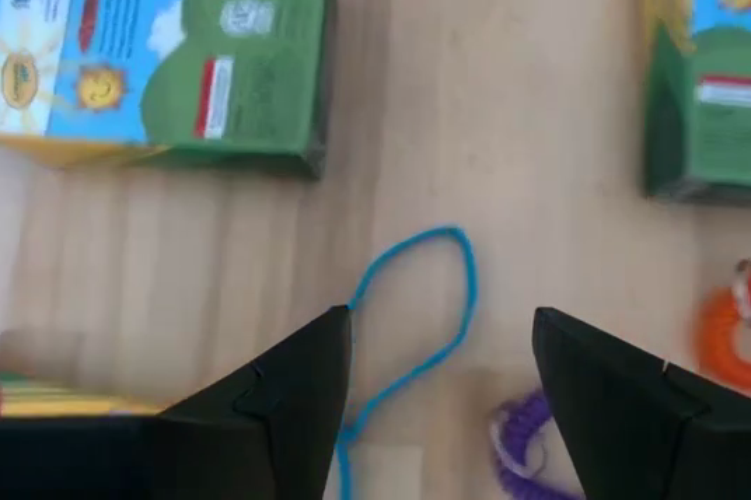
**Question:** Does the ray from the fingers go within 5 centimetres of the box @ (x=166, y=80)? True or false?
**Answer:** false

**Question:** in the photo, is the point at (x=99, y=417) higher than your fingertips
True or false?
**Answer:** False.

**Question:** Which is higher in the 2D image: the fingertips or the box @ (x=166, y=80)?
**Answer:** The box @ (x=166, y=80) is higher in the 2D image.

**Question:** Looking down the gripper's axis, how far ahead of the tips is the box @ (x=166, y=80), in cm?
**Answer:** Still 4.3 centimetres.

